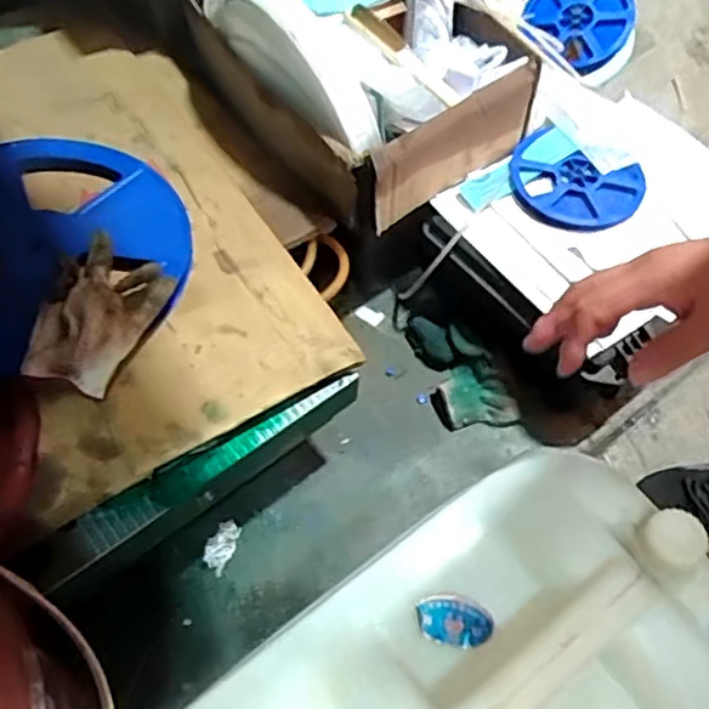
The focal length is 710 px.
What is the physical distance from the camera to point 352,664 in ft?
1.294

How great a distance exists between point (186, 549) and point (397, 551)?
425 mm

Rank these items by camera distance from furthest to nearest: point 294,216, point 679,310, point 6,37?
point 6,37
point 294,216
point 679,310

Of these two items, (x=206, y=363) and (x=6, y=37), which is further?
(x=6, y=37)

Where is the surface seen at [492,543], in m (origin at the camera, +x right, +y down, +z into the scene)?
(0.084, 0.114, 0.431)

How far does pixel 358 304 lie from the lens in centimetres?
100.6

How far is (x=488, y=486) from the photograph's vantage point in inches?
18.12

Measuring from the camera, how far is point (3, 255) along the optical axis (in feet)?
2.552

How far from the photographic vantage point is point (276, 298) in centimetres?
77.4

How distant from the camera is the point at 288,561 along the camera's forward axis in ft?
2.649

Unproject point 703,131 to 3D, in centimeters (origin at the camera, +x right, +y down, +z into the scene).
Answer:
(58.3, -37.2, 118.9)

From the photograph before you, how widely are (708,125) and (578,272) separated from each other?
53.4 cm

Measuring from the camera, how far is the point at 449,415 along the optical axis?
0.903 metres

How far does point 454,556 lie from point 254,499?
0.444 m

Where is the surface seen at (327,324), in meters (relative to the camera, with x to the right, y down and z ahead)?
(-0.029, -0.032, 0.765)

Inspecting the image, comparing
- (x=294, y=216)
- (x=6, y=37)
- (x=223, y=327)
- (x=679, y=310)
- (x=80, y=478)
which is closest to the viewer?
(x=679, y=310)

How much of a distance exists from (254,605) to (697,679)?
0.503m

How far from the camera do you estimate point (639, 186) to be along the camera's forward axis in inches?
35.88

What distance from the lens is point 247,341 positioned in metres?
0.746

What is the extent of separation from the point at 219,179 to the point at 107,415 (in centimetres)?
32.6

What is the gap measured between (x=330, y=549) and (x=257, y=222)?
38.8 centimetres

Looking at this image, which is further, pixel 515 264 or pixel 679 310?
pixel 515 264

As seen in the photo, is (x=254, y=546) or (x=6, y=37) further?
(x=6, y=37)
